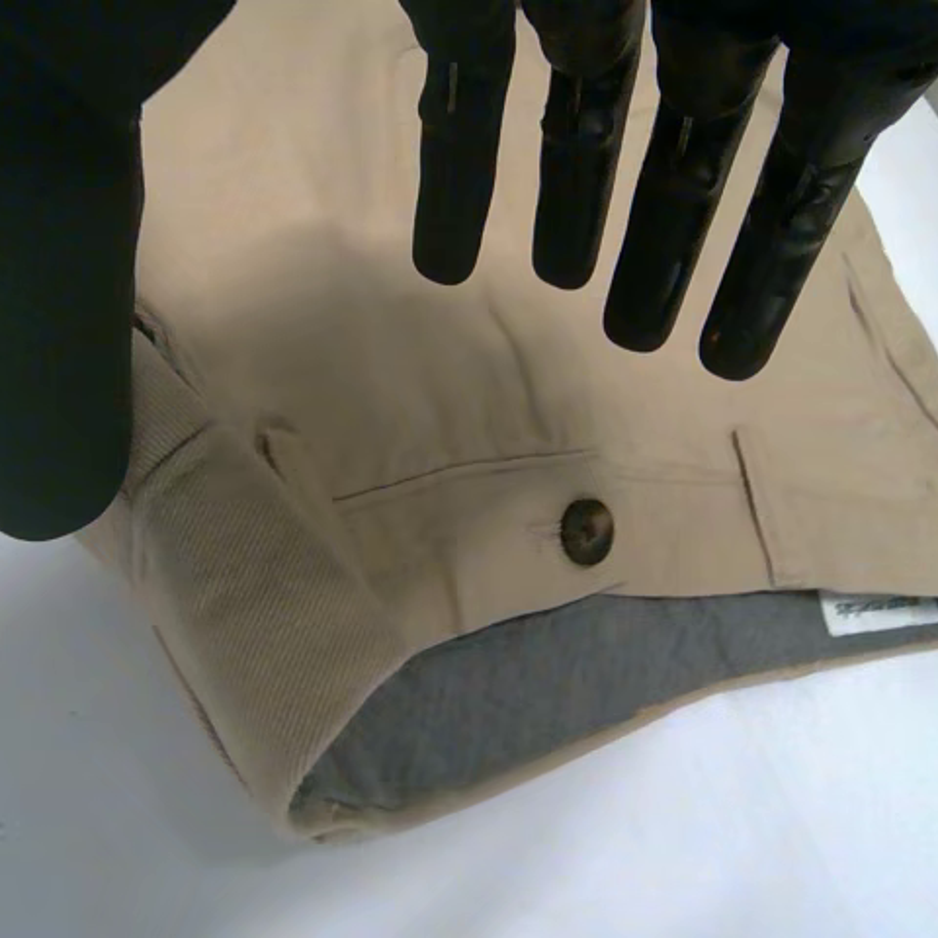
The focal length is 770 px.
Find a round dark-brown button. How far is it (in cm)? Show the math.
Pixel: (591, 530)
Opposite edges: (587, 499), (587, 567)
Span in the image = 567 - 499 = 68 px
True span: about 2.1 cm
Distance = focal length * true span / span in the image = 770 * 2.1 / 68 = 23.8 cm
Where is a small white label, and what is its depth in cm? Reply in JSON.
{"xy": [884, 612], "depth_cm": 28.2}
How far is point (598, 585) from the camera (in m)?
0.224
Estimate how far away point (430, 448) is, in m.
0.214
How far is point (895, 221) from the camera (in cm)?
49.7
